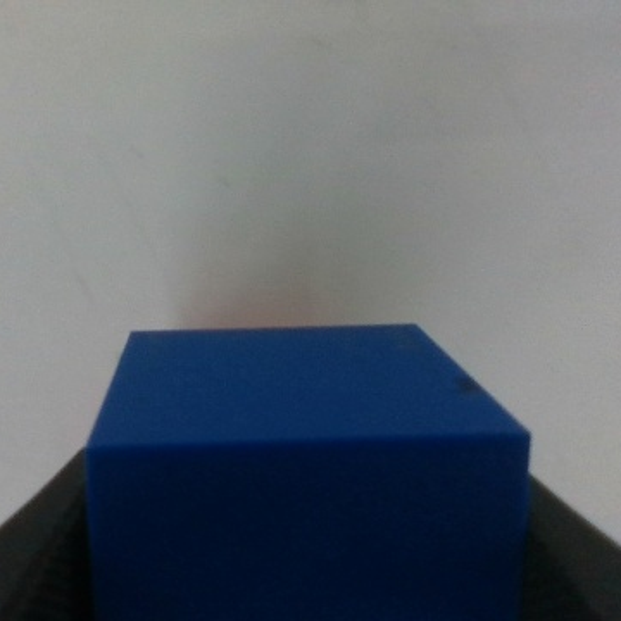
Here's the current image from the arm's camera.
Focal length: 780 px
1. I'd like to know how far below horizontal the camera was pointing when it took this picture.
about 84 degrees
